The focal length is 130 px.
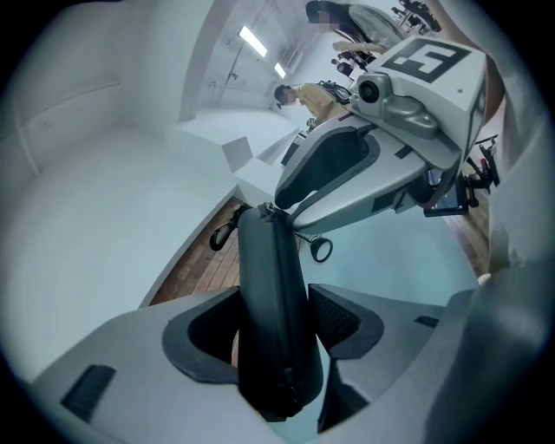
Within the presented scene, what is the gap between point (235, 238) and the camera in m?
0.886

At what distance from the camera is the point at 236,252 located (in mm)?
840
